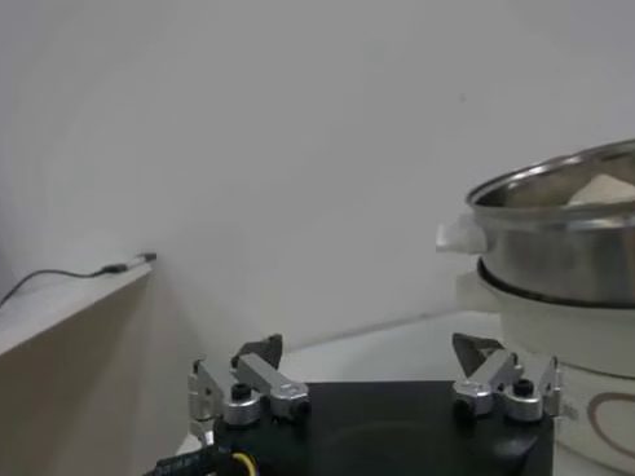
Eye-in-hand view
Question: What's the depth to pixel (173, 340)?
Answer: around 30.2 inches

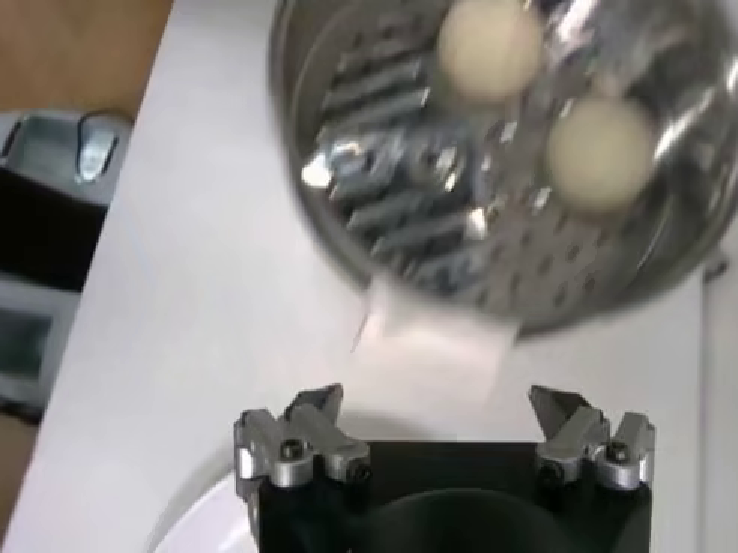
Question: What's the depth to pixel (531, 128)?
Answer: around 13.8 inches

